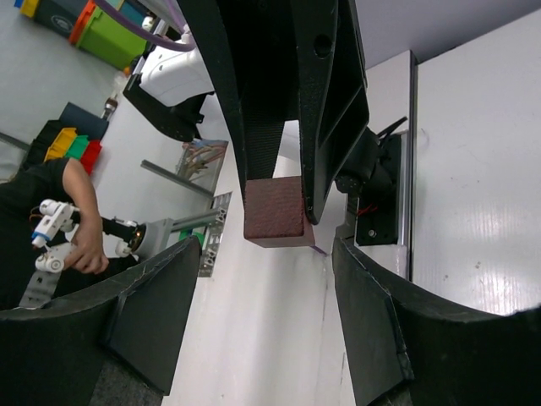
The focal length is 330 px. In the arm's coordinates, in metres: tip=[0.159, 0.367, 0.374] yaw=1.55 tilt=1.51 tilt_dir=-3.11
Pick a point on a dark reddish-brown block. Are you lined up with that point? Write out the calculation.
Dark reddish-brown block: at (276, 223)
Going straight down, the gripper lands at: (501, 354)
Offset right in the image ≈ 0.002 m
Offset up in the image ≈ 0.011 m
Image right, in the arm's axes = (cos(yaw), sin(yaw)) = (cos(1.55), sin(1.55)) = (0.021, 1.000)
Image up, in the arm's axes = (-sin(yaw), cos(yaw)) = (-1.000, 0.021)
Move = offset right * image right + offset up * image up = 0.002 * (0.021, 1.000) + 0.011 * (-1.000, 0.021) = (-0.011, 0.002) m
Target = tip + move = (0.159, 0.367) + (-0.011, 0.002) = (0.148, 0.369) m
Distance to move = sqrt((-0.011)^2 + 0.002^2) = 0.011 m
Lined up (within 0.02 m)? 0.011 < 0.02, so yes
